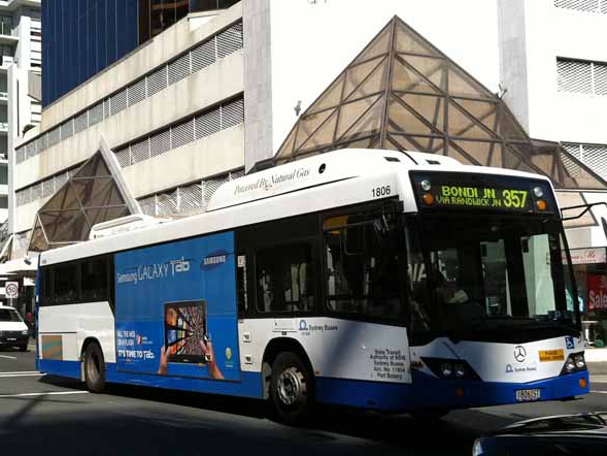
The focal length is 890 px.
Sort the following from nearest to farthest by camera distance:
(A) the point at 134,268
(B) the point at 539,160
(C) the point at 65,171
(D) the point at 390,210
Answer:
(D) the point at 390,210 < (A) the point at 134,268 < (B) the point at 539,160 < (C) the point at 65,171

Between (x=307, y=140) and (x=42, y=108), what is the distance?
29827 millimetres

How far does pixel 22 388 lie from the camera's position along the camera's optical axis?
1785 centimetres

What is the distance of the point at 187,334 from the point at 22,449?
169 inches

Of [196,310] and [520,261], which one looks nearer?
[520,261]

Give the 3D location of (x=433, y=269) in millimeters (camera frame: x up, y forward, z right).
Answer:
(-452, 9637, 1406)

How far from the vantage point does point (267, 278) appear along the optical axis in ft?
39.6

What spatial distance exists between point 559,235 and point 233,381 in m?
4.99

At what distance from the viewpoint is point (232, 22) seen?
109ft

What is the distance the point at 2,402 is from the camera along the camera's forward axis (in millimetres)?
14824

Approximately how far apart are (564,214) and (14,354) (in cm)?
2022

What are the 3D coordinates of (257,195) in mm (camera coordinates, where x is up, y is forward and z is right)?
(472, 12914, -675)

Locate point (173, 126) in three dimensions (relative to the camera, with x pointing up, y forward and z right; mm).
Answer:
(4298, 37524, -5498)

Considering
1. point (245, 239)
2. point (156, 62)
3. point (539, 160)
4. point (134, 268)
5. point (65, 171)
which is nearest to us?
point (245, 239)

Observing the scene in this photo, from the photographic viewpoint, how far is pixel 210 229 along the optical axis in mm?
13350

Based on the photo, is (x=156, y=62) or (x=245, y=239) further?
(x=156, y=62)

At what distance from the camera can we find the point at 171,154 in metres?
37.4

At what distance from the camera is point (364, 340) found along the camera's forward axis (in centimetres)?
1031

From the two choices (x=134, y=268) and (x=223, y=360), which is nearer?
(x=223, y=360)

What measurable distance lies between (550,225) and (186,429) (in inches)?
205

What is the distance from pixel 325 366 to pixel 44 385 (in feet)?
32.3

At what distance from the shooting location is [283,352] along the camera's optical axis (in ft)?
38.5

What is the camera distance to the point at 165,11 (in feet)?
127
